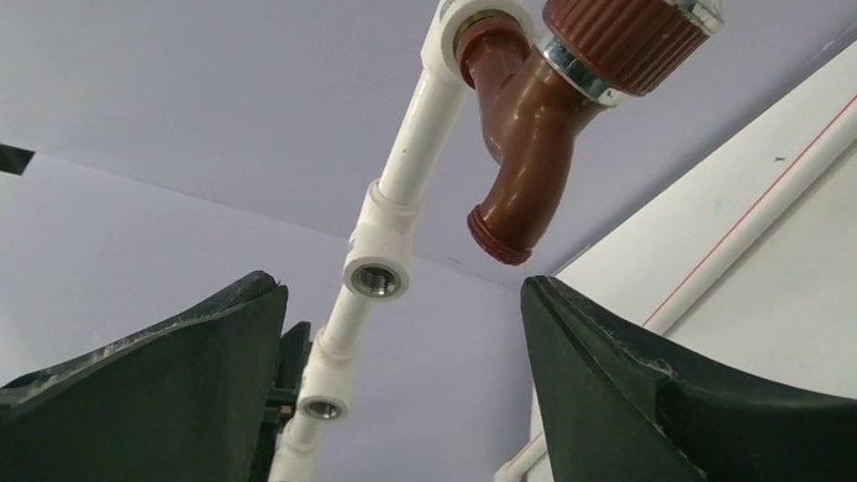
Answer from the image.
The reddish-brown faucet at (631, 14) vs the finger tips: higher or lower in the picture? Higher.
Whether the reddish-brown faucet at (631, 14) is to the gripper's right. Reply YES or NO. YES.
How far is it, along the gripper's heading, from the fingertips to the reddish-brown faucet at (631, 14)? 3.3 centimeters.
